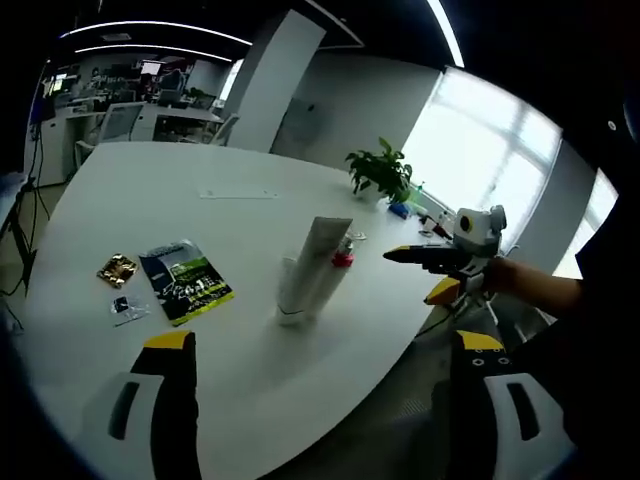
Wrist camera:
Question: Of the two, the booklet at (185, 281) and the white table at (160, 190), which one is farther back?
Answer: The white table sits farther back.

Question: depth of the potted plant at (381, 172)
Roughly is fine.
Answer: It's about 1032 millimeters away.

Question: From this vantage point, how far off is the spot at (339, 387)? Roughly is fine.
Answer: 246 millimeters.

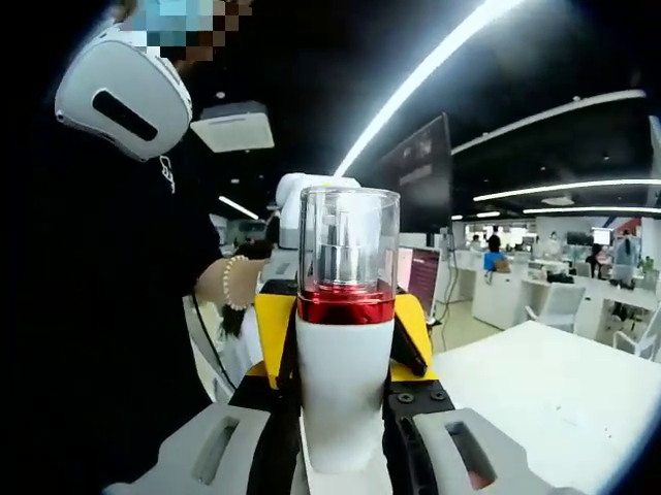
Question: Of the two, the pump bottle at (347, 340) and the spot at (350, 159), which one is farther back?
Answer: The spot at (350, 159) sits farther back.

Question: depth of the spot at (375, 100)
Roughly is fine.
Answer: It's about 2119 millimeters away.

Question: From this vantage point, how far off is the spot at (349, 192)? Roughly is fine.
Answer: 75 millimeters.

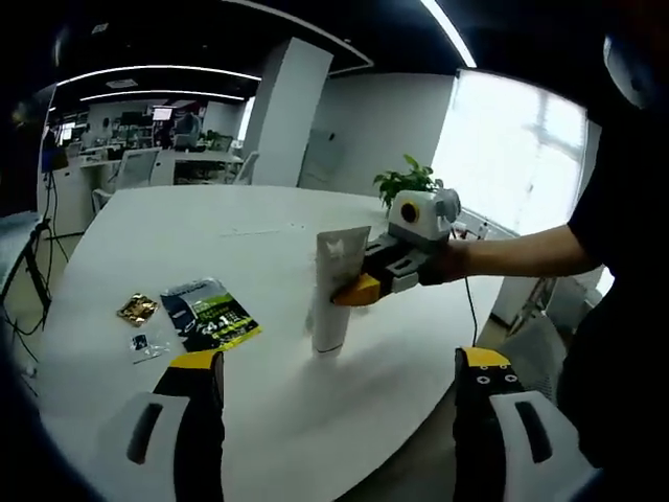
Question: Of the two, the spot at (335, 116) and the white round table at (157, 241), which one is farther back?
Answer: The spot at (335, 116) sits farther back.

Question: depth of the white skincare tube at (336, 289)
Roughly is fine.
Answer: It's about 216 millimeters away.

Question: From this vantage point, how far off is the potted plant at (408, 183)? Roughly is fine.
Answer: 1013 millimeters.

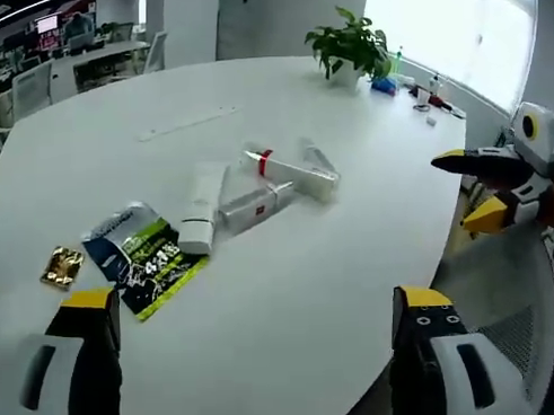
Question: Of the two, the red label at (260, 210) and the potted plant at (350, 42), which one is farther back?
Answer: The potted plant sits farther back.

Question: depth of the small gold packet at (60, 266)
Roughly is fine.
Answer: It's about 216 millimeters away.

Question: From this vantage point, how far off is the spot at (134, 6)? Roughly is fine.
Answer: 3368 millimeters.

